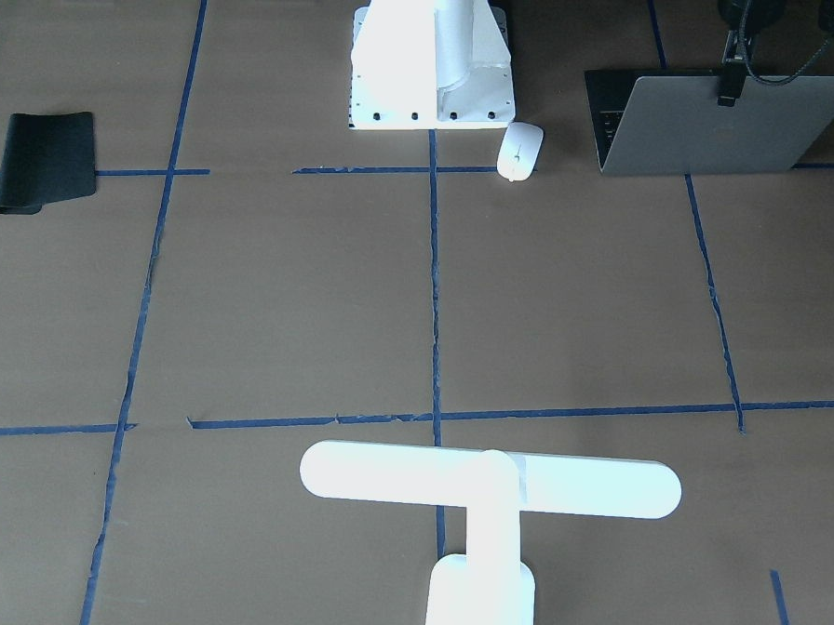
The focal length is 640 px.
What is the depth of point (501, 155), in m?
0.989
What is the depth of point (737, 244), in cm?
96.8
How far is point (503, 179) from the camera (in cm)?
99.3
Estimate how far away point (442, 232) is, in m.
0.956
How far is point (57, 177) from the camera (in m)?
0.963
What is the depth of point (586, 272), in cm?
93.1
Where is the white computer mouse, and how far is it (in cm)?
(519, 148), 99.2 cm
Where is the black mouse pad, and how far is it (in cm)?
(47, 157), 97.8 cm
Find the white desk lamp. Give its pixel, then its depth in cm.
(479, 606), 42.3 cm
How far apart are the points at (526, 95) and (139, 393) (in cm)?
74.0
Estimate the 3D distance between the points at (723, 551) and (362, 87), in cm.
87.0
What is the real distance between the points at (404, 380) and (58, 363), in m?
0.453
